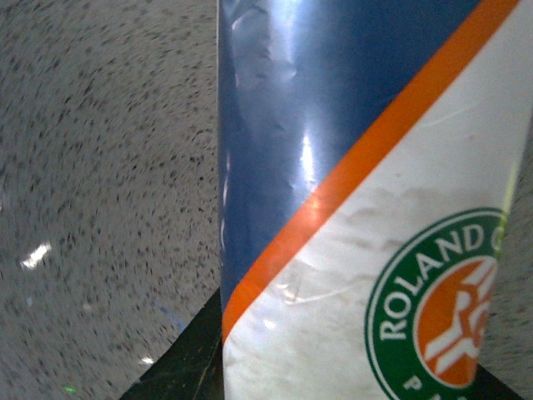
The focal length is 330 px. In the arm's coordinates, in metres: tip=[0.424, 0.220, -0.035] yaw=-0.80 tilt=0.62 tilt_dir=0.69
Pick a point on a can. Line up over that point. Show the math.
Can: at (375, 117)
Going straight down, the gripper lands at: (292, 278)
Offset right in the image ≈ 0.007 m
Offset up in the image ≈ 0.033 m
Image right, in the arm's axes = (cos(yaw), sin(yaw)) = (cos(-0.80), sin(-0.80)) = (0.697, -0.717)
Image up, in the arm's axes = (-sin(yaw), cos(yaw)) = (0.717, 0.697)
Move = offset right * image right + offset up * image up = 0.007 * (0.697, -0.717) + 0.033 * (0.717, 0.697) = (0.029, 0.018) m
New position = tip + move = (0.424, 0.220) + (0.029, 0.018) = (0.453, 0.238) m
Distance to move = sqrt(0.029^2 + 0.018^2) = 0.034 m
Lined up before the move (within 0.02 m)? 0.034 >= 0.02, so no
